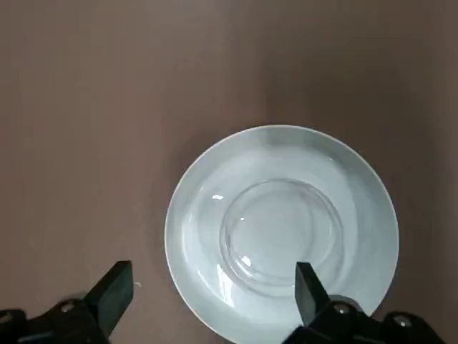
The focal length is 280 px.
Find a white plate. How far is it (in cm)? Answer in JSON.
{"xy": [277, 196], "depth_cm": 23.4}
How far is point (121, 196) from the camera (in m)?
0.253
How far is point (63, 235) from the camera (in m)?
0.260
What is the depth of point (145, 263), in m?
0.253
